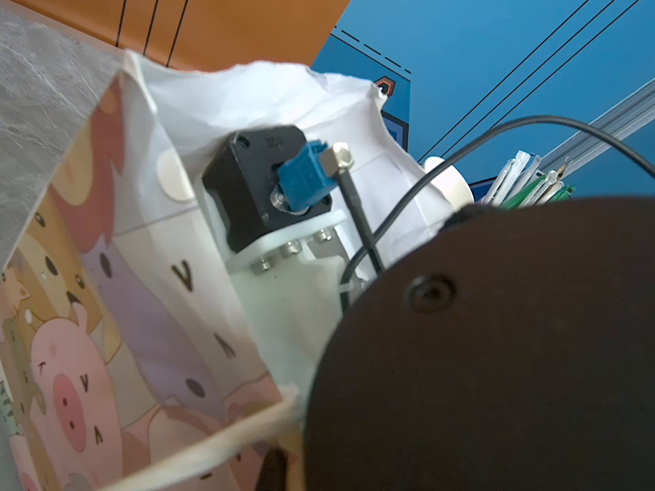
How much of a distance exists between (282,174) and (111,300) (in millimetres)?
72

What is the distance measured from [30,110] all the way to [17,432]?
316 millimetres

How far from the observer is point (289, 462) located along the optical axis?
0.08 meters

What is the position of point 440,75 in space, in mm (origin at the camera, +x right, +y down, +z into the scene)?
(187, -270, 673)

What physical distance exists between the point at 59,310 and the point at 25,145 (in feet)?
1.02

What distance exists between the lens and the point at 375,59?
2.049 ft

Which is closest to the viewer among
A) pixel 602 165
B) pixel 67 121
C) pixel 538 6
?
pixel 67 121

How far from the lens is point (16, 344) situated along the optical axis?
19.0cm

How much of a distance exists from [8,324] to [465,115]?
2.496 feet

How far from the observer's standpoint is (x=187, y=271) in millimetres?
95

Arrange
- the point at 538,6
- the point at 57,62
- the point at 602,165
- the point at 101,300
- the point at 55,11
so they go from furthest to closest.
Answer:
the point at 602,165, the point at 538,6, the point at 55,11, the point at 57,62, the point at 101,300

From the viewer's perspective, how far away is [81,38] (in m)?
0.47

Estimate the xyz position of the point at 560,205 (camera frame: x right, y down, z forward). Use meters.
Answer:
(0.038, -0.006, 0.067)

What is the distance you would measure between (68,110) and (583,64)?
803 millimetres

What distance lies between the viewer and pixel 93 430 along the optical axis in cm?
14.6

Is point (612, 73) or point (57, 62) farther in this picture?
point (612, 73)

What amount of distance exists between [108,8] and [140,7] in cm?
4.3

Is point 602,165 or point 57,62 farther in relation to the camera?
point 602,165

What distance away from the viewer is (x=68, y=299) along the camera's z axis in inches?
5.48

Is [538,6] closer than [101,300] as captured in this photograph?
No

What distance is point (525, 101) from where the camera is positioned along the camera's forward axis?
75.1 cm

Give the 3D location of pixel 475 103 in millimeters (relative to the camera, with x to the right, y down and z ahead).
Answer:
(266, -244, 734)

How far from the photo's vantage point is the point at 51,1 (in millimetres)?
468
